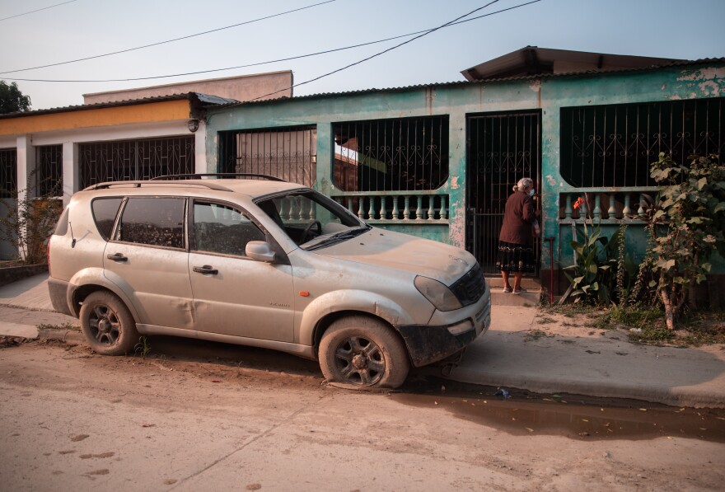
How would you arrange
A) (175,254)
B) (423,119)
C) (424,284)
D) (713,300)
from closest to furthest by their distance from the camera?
(424,284), (175,254), (713,300), (423,119)

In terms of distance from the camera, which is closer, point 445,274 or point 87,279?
point 445,274

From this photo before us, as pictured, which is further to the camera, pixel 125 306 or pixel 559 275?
pixel 559 275

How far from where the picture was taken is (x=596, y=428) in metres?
3.99

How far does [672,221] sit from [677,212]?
5.0 inches

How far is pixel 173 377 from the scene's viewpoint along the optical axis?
525 centimetres

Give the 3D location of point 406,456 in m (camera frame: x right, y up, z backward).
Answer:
(0.27, -1.29, -3.45)

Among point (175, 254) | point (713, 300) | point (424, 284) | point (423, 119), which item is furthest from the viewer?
point (423, 119)

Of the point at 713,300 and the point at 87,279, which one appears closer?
the point at 87,279

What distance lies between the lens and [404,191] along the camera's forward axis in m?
8.86

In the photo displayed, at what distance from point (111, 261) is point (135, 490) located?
3058 mm

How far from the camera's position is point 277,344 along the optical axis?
4922 millimetres

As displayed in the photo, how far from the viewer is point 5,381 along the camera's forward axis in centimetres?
510

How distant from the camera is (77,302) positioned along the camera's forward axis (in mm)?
5895

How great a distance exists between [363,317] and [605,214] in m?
4.90

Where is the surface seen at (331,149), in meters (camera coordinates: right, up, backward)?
(-0.51, 1.60, -9.41)

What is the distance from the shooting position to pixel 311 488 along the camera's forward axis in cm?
305

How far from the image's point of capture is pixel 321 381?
5.05m

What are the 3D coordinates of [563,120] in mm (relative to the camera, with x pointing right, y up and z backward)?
(2863, 1780, -8039)

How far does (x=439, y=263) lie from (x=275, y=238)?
4.73 feet

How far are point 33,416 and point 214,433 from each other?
1463mm

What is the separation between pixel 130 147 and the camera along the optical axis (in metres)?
12.0

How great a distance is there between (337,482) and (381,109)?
269 inches
